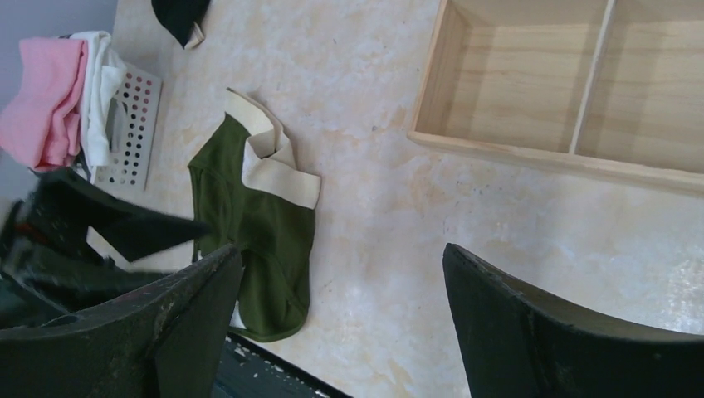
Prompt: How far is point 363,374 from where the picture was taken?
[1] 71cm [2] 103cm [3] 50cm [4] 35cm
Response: [4] 35cm

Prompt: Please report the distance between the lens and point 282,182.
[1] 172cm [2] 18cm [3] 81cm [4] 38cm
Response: [4] 38cm

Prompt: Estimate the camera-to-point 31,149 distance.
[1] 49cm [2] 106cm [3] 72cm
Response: [1] 49cm

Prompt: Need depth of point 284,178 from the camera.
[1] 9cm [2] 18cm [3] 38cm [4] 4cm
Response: [3] 38cm

